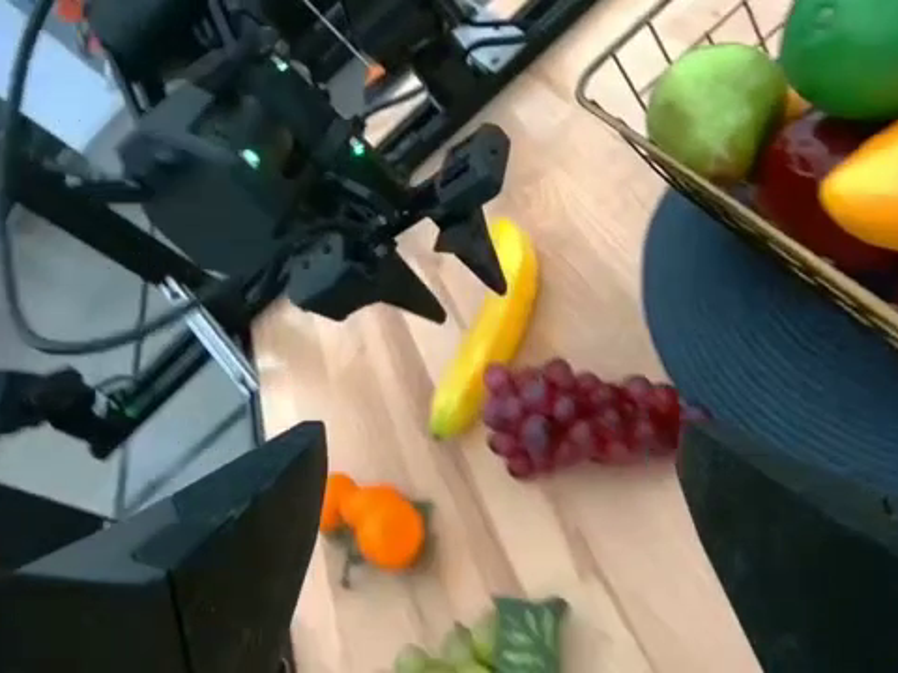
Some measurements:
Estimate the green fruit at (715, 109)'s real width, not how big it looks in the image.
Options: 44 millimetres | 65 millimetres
65 millimetres
